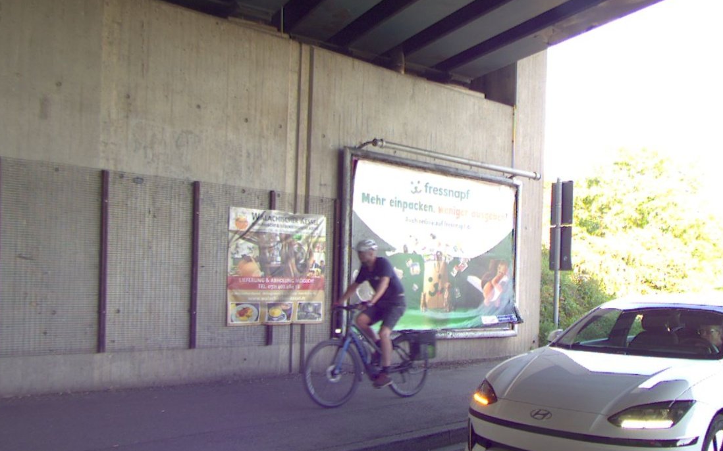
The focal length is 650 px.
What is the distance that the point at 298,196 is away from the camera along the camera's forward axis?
9245 millimetres

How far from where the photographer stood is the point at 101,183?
7.67m

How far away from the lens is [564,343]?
18.4ft

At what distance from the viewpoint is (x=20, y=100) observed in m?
7.26

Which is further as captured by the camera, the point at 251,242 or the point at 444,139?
the point at 444,139

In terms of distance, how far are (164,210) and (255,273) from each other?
1.40 metres

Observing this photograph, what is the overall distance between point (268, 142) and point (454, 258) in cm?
365

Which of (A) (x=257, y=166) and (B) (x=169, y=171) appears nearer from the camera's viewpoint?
(B) (x=169, y=171)

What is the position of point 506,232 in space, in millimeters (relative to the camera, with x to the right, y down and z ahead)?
(2580, 114, 11496)

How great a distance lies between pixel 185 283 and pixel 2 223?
6.65 feet

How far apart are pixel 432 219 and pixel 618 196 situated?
183ft

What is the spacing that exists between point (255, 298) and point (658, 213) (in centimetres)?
5357

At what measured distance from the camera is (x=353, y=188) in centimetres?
952

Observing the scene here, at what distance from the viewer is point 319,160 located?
30.8 feet

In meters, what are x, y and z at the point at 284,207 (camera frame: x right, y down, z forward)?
(-1.04, -0.23, 9.03)

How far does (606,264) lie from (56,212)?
46.1 m

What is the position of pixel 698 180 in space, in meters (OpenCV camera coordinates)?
(30.01, -3.88, 56.62)

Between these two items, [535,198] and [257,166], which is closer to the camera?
[257,166]

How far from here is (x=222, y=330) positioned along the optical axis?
8.43 m

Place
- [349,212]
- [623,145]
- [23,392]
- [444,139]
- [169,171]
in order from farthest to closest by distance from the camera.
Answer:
[623,145], [444,139], [349,212], [169,171], [23,392]

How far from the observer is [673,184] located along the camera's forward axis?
176ft

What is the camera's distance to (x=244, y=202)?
28.5 ft

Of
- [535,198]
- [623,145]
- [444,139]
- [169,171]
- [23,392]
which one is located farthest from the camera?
[623,145]
